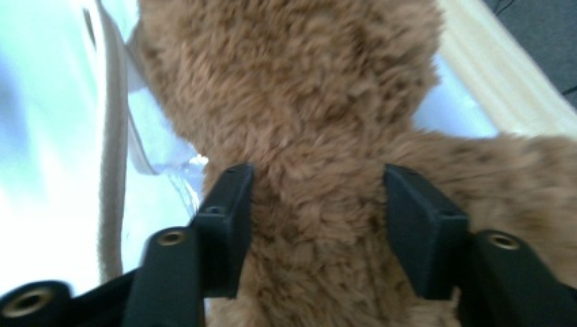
From where this photo was taken, how far away is the point at (483, 266)?
Answer: approximately 0.062 meters
From where this photo was taken, how far away is the point at (485, 299)?
Answer: approximately 0.061 meters
From where this photo was taken, how far away is the point at (87, 220)?
Answer: approximately 0.281 meters
